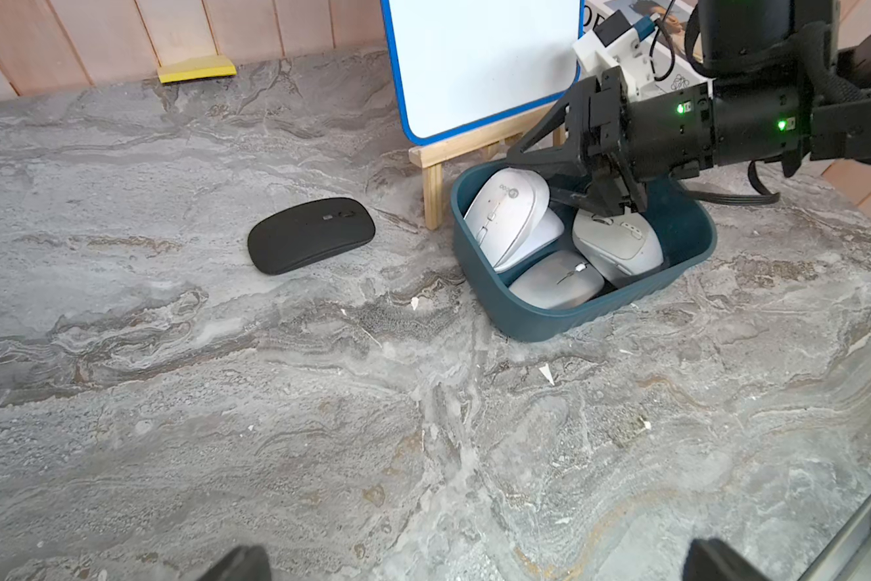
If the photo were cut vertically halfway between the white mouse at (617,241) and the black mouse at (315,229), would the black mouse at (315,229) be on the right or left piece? Left
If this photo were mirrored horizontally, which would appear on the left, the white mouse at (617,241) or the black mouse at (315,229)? The white mouse
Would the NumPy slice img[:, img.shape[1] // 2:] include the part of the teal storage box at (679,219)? Yes
